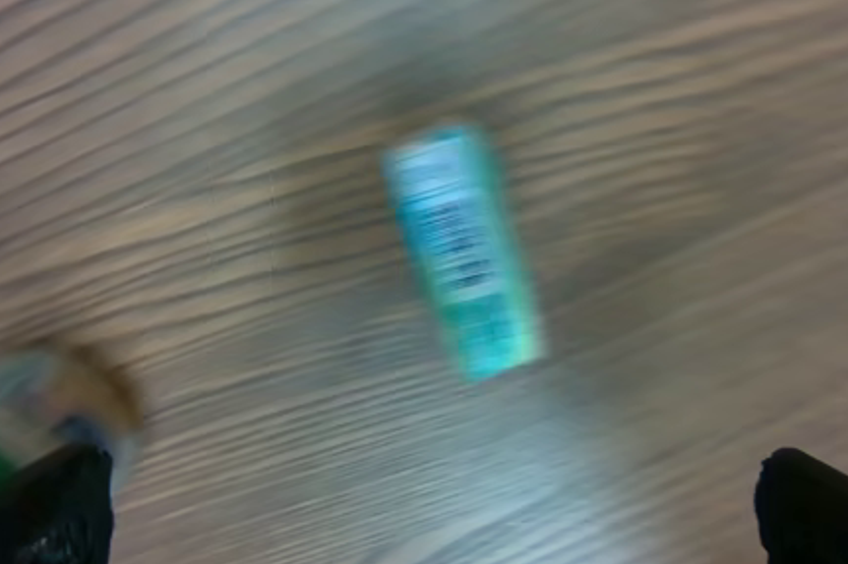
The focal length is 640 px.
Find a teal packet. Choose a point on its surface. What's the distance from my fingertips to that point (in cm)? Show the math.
Where the fingertips would meet: pixel (450, 478), depth ≈ 9.5 cm
Teal packet: pixel (443, 171), depth ≈ 17.1 cm
Forward = object depth - fingertip depth = 17.1 - 9.5 = 7.6 cm
Right of the fingertips ≈ -0.2 cm
Down from the fingertips ≈ -5.4 cm
Total distance = √(forward² + right² + down²) = √(7.6² + (-0.2)² + (-5.4)²) = 9.3 cm
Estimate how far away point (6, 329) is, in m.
0.23
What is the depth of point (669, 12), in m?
0.22
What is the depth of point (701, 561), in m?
0.27
